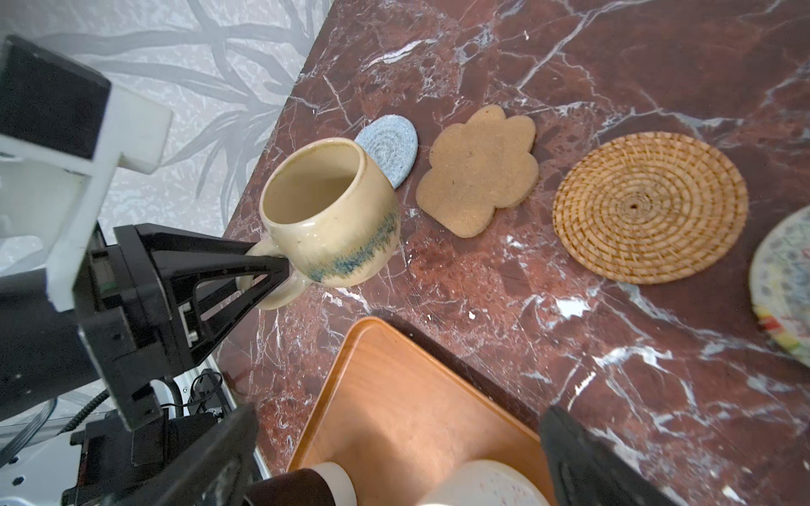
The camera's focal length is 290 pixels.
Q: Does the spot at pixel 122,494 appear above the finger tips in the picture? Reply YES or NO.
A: NO.
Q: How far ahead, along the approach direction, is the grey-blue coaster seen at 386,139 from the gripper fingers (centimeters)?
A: The fingertips would draw even with the grey-blue coaster seen at 386,139 after a forward move of 31.9 cm.
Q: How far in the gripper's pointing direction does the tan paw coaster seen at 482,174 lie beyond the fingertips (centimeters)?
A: The approach depth from the fingertips to the tan paw coaster seen at 482,174 is about 21.7 cm.
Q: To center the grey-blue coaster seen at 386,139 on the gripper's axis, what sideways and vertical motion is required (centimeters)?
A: Aligning the claw with the grey-blue coaster seen at 386,139 in the end effector's frame takes 0.5 cm to the left and 4.7 cm up.
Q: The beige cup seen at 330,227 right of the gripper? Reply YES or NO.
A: NO
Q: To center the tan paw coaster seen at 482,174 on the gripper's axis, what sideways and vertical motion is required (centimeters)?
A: The alignment correction needed for the tan paw coaster seen at 482,174 in gripper coordinates is 8.9 cm to the right and 2.8 cm up.
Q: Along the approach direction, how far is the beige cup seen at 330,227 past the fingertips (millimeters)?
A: The approach-axis offset between the TCP and the beige cup seen at 330,227 is 103 mm.
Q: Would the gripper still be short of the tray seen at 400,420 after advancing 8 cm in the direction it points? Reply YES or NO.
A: YES
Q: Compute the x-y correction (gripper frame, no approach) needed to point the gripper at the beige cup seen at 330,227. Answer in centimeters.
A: To line the gripper up with the beige cup seen at 330,227 in its own frame, it should move 3.7 cm to the left and 2.2 cm up.
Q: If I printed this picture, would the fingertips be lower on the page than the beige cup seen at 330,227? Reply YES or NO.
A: YES.
